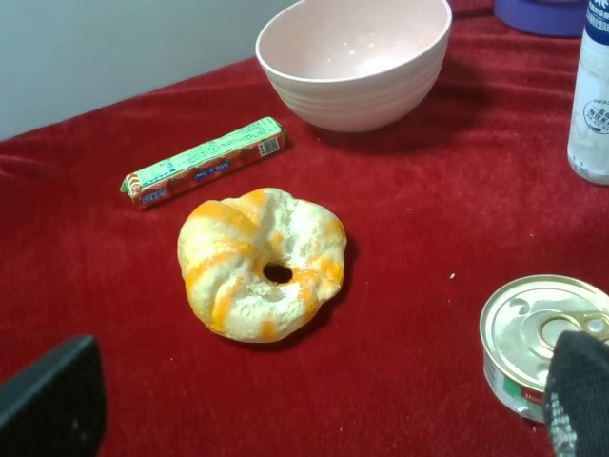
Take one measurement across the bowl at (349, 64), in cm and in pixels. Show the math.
True size ≈ 13.0 cm
Edge pixels: (262, 66), (441, 66)
Size in the image = 441 - 262 = 179 px
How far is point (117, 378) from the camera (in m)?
0.10
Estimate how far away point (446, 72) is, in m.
0.50
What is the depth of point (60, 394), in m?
0.09
